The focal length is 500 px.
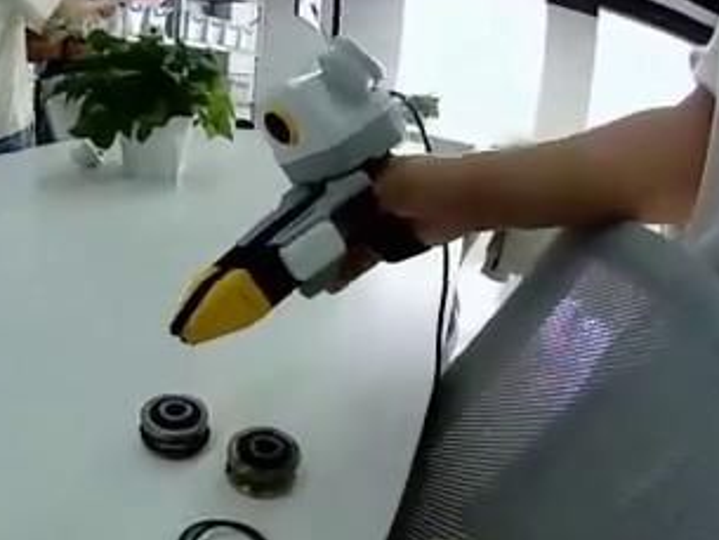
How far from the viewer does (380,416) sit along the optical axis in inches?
13.60

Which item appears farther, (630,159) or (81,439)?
(630,159)

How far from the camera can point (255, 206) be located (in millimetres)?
828

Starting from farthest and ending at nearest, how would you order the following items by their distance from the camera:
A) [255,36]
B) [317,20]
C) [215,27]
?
1. [255,36]
2. [215,27]
3. [317,20]

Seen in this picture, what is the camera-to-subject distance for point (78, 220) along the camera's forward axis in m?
0.630

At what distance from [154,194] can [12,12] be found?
100.7 centimetres

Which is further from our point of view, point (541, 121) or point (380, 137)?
point (541, 121)

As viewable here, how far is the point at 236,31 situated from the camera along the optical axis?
4632 mm

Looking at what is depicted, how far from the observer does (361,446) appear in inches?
12.22

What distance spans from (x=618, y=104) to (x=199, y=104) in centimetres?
591.3

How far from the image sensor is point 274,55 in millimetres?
5631

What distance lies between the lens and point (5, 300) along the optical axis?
385 mm

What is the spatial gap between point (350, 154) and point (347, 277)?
0.098 m

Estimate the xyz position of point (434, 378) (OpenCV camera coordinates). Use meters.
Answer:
(0.065, 0.088, 0.408)

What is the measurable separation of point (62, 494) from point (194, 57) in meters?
0.882

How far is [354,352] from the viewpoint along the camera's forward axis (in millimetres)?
424

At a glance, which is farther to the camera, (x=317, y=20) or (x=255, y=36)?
(x=255, y=36)

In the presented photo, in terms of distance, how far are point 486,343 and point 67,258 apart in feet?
1.490

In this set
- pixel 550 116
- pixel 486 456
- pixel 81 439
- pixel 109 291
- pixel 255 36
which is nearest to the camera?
pixel 81 439

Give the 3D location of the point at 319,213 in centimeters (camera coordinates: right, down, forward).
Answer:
(-2.2, -3.1, 27.5)

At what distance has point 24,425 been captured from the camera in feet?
0.814

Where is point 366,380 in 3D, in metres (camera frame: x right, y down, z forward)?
(0.007, 0.086, 0.386)

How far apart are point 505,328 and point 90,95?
0.846m
